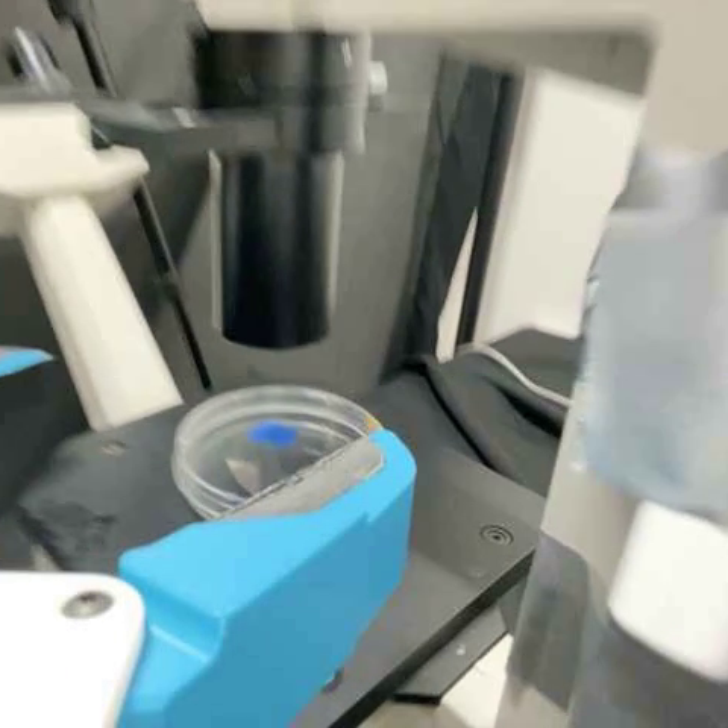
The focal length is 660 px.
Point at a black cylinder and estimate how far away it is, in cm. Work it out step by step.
Pixel: (304, 76)
Endpoints: (282, 34), (282, 348)
Size in pixels = 348 - 34 = 314 px
Real size ≈ 9.9 cm
Distance = focal length * real size / size in pixels = 660 * 9.9 / 314 = 20.8 cm
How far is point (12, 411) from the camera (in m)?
0.278
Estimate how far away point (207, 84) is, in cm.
20.9
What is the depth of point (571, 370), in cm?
82.7
